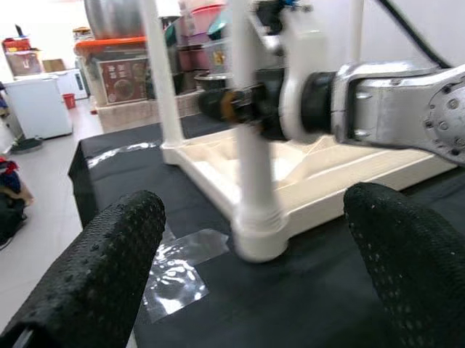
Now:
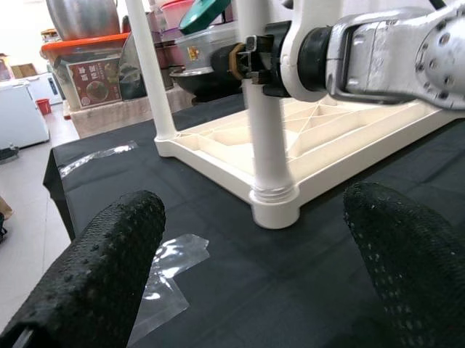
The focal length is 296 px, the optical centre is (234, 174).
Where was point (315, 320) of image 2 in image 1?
[327, 315]
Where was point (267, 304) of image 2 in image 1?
[282, 297]
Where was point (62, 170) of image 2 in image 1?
[89, 161]
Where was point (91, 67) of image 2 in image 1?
[120, 66]
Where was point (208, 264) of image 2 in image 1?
[227, 257]
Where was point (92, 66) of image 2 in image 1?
[121, 65]
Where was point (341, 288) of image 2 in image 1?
[353, 289]
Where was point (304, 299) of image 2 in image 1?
[317, 296]
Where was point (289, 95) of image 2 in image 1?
moved
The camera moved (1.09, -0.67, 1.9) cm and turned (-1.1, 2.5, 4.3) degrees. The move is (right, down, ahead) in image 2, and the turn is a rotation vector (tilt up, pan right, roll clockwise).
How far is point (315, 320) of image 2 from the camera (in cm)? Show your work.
In image 1: (327, 315)
Lens distortion: small
Without the rotation = (327, 315) rotated by (1.1, -2.5, -4.3) degrees = (322, 300)
Parallax in y = 300 - 320 = -20 px
Pixels from centre = 300 - 174 = 126 px
Depth = (focal length × move down - pixels from centre × move ahead) / parallax = (296 × (-0.67) - 126 × 1.9) / (-20) = (-198.32 - 239.4) / (-20) = -437.72 / (-20) = 21.9 cm
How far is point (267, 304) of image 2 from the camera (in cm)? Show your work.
In image 1: (282, 297)
Lens distortion: small
Without the rotation = (282, 297) rotated by (1.1, -2.5, -4.3) degrees = (277, 286)
Parallax in y = 286 - 304 = -18 px
Pixels from centre = 286 - 174 = 112 px
Depth = (focal length × move down - pixels from centre × move ahead) / parallax = (296 × (-0.67) - 112 × 1.9) / (-18) = (-198.32 - 212.8) / (-18) = -411.12 / (-18) = 22.8 cm
